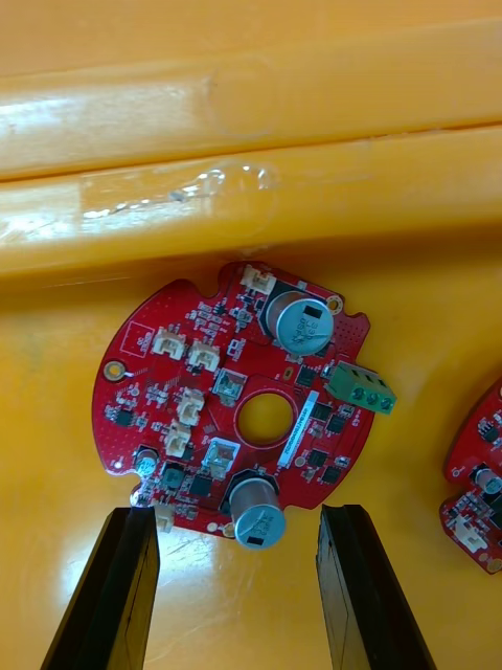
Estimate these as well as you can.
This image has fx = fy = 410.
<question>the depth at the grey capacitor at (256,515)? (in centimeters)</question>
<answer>12.3 cm or so.</answer>
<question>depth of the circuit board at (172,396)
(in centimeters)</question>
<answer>Its depth is about 12.6 cm.</answer>
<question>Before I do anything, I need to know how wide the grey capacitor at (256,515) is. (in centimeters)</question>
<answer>I'd say 1.5 cm.</answer>
